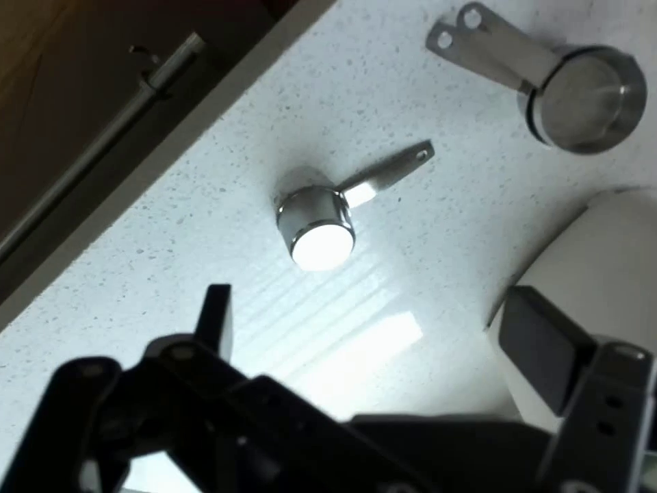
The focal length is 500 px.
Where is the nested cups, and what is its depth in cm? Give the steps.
Pixel: (588, 102)
Opposite edges: (424, 44), (642, 117)
Span in the image = sqrt((642 - 424)**2 + (117 - 44)**2) = 230 px
True span ~ 12.9 cm
Depth = focal length * true span / span in the image = 500 * 12.9 / 230 = 28.0 cm
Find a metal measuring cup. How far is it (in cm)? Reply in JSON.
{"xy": [311, 211], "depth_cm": 33.2}
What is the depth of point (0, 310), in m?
0.39
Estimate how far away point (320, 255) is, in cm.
34.0
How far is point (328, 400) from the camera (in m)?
0.55
